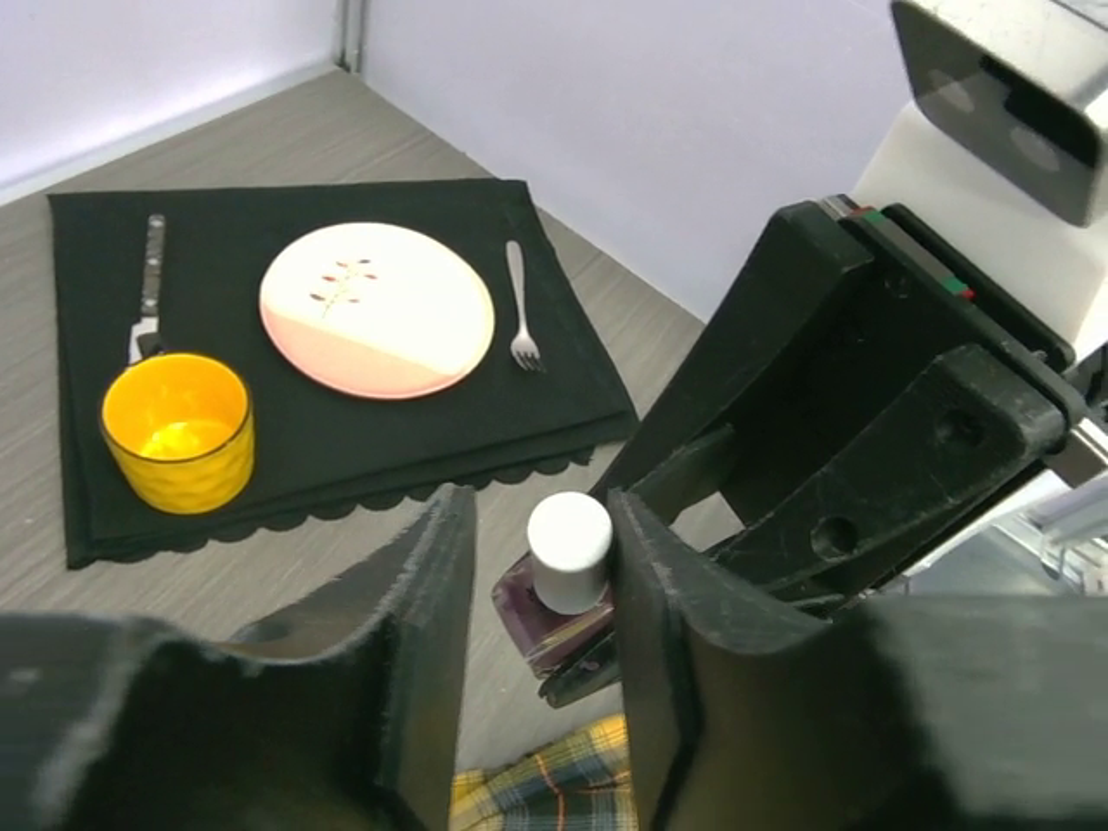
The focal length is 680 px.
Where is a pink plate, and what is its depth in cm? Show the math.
Position in the image: (374, 310)
Opposite edges: (262, 311), (492, 311)
Apparent size = 492 - 262 = 230 px
True size ≈ 20.7 cm
Depth = focal length × true size / apparent size = 680 × 20.7 / 230 = 61.2 cm
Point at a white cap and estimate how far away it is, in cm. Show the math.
Position in the image: (572, 523)
Opposite edges: (532, 553), (606, 553)
Apparent size = 606 - 532 = 74 px
True size ≈ 1.3 cm
Depth = focal length × true size / apparent size = 680 × 1.3 / 74 = 11.9 cm
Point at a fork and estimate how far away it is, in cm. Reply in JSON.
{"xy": [525, 350], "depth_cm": 65.7}
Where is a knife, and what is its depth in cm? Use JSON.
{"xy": [144, 333], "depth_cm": 54.8}
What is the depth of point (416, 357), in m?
0.610
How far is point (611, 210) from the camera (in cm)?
80.0
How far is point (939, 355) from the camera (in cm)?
12.3
